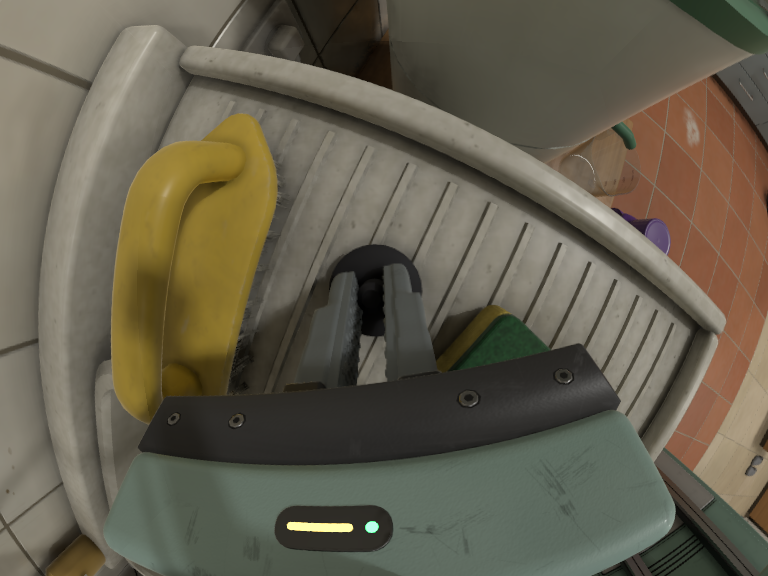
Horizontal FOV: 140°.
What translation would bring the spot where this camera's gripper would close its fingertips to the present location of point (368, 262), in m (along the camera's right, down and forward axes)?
(-0.002, -0.012, 0.003)

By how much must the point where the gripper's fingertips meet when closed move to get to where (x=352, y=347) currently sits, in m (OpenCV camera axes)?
(-0.006, 0.022, -0.041)

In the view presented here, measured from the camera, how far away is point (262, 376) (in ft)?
0.586

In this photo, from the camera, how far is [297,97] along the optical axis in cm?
15.0

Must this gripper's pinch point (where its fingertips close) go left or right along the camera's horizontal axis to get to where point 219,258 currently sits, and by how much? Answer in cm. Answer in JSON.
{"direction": "left", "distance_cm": 7.2}

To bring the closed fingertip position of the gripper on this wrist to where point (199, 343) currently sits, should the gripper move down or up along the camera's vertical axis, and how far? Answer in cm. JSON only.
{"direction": "down", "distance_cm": 2.9}

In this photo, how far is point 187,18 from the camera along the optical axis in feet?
0.497

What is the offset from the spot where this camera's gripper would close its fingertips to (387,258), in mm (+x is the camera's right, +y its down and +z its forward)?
(7, -14, 2)

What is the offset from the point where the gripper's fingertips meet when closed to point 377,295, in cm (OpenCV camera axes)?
(0.3, 0.4, -1.6)

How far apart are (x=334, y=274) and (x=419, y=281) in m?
0.043

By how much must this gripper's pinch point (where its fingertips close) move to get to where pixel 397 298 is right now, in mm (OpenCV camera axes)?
(11, 5, -35)

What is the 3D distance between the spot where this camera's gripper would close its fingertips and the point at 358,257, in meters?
0.016

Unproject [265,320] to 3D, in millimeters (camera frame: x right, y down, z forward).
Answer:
(-69, 19, 174)

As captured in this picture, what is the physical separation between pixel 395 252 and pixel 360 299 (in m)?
0.033

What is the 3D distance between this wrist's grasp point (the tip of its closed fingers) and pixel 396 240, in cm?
2.9

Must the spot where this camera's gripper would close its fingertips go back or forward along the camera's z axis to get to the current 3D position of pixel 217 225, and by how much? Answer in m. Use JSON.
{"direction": "back", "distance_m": 0.021}

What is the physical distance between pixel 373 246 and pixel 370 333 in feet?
0.147

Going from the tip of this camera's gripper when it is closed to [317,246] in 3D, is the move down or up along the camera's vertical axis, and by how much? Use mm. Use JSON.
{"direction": "up", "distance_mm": 22}

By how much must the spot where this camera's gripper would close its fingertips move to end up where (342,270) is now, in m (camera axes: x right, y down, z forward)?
(-0.015, -0.008, 0.004)

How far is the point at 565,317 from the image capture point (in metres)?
0.162
